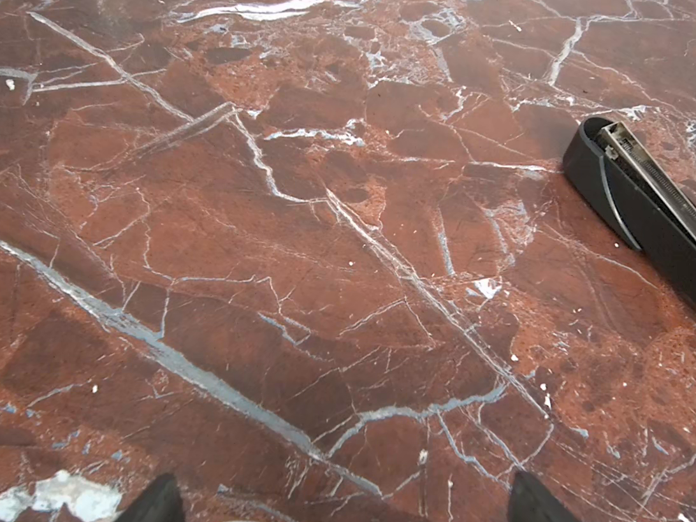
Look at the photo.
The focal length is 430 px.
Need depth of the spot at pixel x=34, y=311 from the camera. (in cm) 18.3 cm
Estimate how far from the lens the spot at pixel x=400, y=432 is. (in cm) 17.4 cm
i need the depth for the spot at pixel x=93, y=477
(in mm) 157 mm
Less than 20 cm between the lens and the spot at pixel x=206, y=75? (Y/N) N
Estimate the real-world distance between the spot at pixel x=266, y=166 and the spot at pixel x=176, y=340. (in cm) 9.6 cm
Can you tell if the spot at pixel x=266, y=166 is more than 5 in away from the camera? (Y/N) Y
